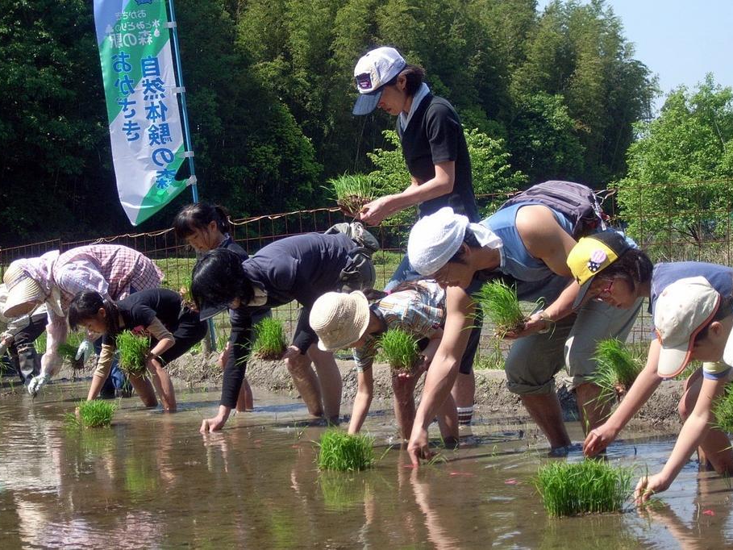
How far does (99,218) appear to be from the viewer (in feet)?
132

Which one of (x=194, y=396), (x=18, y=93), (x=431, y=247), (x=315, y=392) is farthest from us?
(x=18, y=93)

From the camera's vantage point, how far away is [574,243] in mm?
4606

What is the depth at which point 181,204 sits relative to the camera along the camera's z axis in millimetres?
39622

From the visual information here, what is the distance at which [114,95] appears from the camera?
1072cm

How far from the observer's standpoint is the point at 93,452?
19.9 ft

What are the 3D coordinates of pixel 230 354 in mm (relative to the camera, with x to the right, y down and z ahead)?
(-786, 458, 6108)

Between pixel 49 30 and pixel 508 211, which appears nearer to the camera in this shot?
pixel 508 211

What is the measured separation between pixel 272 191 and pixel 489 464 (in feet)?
132

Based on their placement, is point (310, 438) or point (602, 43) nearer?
point (310, 438)

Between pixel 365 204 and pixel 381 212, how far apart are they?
602 mm

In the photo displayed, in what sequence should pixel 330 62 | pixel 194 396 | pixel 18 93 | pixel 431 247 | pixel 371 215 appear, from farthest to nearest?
pixel 330 62 > pixel 18 93 > pixel 194 396 > pixel 371 215 > pixel 431 247

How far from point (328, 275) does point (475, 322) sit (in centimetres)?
123

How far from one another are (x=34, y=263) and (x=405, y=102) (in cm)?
389

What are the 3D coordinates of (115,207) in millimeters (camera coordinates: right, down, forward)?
(-9540, -2561, 40332)

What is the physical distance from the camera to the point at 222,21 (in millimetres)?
45553

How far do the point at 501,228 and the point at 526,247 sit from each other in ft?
0.48

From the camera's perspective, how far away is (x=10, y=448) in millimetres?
6315

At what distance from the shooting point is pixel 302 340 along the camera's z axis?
624 centimetres

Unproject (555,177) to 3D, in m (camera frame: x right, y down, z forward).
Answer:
(10.80, -5.61, 60.47)

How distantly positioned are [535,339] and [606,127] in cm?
6467

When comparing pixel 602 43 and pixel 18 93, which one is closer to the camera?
pixel 18 93

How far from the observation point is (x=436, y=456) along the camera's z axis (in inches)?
205
